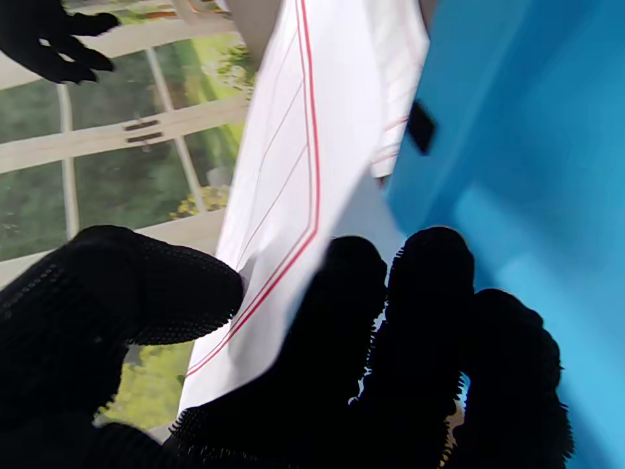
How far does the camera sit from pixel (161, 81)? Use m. 0.785 m
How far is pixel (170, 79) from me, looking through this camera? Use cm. 79.2 cm
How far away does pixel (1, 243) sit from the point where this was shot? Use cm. 51.4 cm
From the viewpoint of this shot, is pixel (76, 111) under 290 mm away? no
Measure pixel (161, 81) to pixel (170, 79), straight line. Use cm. 2.0 cm
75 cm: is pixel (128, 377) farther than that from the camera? no
